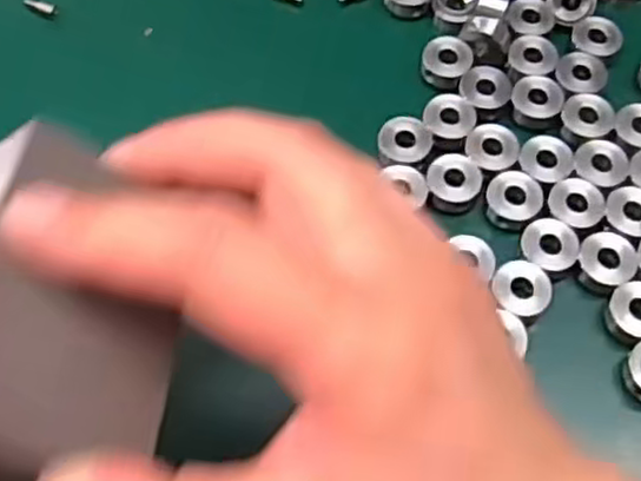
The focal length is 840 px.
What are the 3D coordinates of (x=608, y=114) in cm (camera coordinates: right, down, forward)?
(10.9, -4.7, 30.9)

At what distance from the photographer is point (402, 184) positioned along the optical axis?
0.296 metres

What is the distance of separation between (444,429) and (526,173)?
155 mm

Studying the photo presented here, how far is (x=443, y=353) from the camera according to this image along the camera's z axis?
166 mm

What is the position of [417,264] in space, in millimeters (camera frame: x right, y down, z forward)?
(21, 5, 181)

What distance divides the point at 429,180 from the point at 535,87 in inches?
2.28

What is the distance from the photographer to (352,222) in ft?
0.587

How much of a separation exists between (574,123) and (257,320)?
0.640ft

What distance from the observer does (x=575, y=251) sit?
0.934 ft

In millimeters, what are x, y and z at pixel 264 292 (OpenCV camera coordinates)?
(-10, 10, 159)

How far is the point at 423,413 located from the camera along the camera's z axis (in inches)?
6.38

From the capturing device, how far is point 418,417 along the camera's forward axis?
0.162m

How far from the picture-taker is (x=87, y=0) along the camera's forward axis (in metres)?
0.353

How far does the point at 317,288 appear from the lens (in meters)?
0.161

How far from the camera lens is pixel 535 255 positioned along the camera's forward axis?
28.6cm
